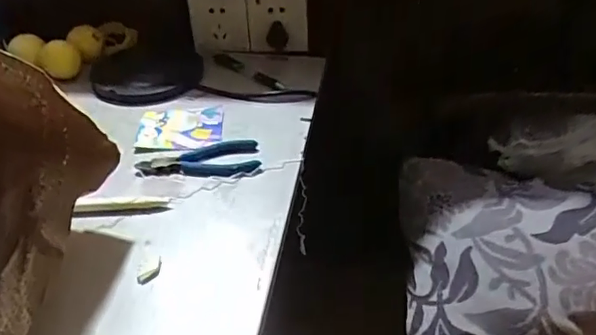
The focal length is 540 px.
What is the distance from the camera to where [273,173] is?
0.561m

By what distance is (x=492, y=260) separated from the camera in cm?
60.9

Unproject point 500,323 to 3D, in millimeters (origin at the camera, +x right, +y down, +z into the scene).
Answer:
(218, 168, 578)

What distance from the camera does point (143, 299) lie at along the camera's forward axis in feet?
1.390

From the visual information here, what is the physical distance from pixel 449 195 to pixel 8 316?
0.531 metres

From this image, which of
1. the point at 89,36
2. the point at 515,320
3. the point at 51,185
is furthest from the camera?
the point at 89,36

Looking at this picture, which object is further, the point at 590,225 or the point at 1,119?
the point at 590,225

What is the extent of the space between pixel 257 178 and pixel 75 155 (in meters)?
0.176

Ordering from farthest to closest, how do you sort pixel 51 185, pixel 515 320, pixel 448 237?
pixel 448 237 > pixel 515 320 > pixel 51 185

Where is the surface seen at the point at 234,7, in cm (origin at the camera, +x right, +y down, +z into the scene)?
(-9.3, -23.5, 79.9)

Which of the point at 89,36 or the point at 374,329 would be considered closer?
the point at 374,329

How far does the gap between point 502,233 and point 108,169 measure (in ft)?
1.430

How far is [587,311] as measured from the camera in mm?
569

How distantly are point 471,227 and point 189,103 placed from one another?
1.223ft

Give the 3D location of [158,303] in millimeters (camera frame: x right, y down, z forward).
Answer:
(-112, 109, 422)

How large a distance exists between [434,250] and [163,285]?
0.358m

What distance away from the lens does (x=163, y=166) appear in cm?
55.8

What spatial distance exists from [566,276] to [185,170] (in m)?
0.422

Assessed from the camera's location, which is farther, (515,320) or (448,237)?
(448,237)

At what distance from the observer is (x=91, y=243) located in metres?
0.469

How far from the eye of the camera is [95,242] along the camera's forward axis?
471 mm

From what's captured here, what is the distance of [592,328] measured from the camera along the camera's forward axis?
0.567 meters

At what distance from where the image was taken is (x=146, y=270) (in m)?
0.444
